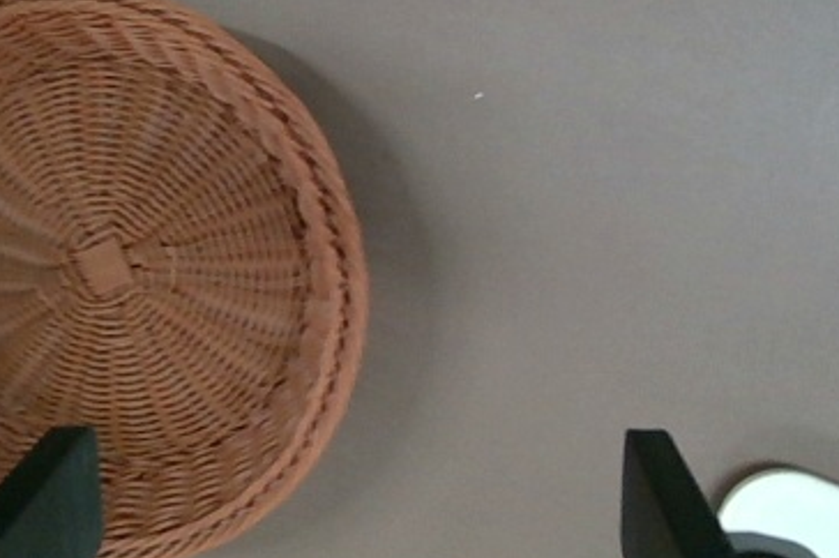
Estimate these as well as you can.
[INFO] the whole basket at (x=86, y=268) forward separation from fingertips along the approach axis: 31 cm
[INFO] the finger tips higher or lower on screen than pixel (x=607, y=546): higher
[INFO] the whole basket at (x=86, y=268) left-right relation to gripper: left
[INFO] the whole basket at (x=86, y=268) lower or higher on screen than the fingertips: higher
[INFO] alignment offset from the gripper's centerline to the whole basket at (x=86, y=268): 17 cm left; 6 cm down
